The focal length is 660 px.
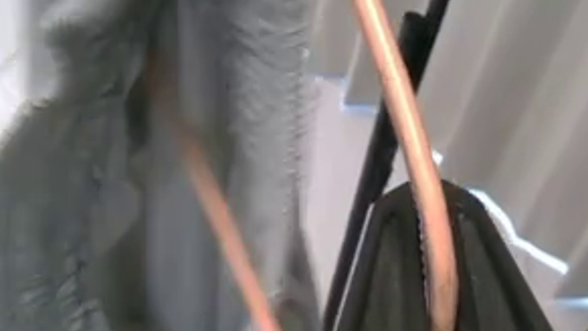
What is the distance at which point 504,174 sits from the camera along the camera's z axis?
5.090 feet

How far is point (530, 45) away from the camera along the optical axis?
137.0cm

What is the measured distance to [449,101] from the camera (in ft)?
5.32

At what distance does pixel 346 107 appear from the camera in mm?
1862

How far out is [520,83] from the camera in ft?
4.67

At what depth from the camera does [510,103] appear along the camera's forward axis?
1.46 metres

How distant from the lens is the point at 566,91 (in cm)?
133.8

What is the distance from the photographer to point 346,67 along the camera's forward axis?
1.86 meters
